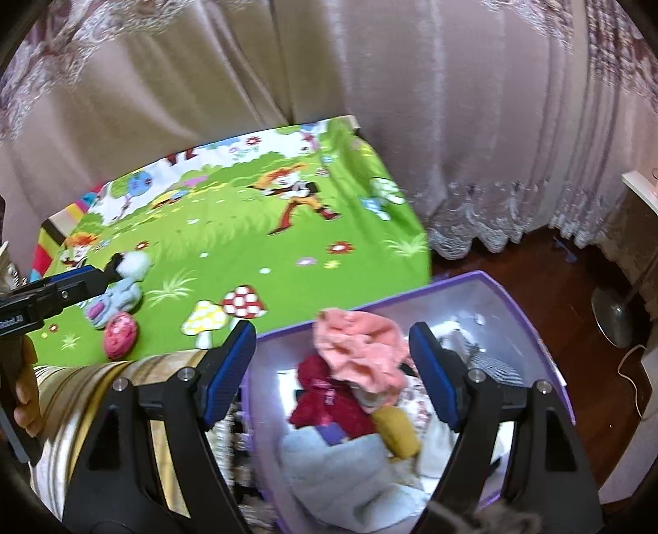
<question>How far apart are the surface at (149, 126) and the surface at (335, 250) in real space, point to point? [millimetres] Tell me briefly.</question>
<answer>Looks like 649 mm.</answer>
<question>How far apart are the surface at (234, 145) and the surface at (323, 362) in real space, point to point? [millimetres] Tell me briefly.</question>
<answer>Looks like 642 mm.</answer>
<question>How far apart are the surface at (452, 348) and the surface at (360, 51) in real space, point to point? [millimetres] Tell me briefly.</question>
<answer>Looks like 664 mm.</answer>
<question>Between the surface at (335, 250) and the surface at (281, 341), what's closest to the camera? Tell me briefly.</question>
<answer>The surface at (281, 341).</answer>
